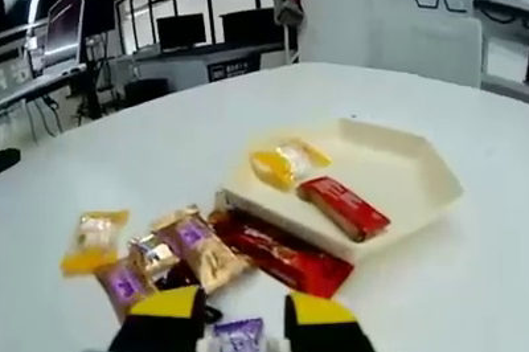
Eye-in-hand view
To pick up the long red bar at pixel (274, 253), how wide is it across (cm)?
Approximately 2.9 cm.

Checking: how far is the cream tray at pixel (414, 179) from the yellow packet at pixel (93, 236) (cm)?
Roughly 29.3 cm in a straight line.

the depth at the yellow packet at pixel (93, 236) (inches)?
Depth: 7.6 in.

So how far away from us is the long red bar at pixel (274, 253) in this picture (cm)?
Looks like 16.9 cm.

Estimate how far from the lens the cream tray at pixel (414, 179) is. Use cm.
23.5 cm from the camera.

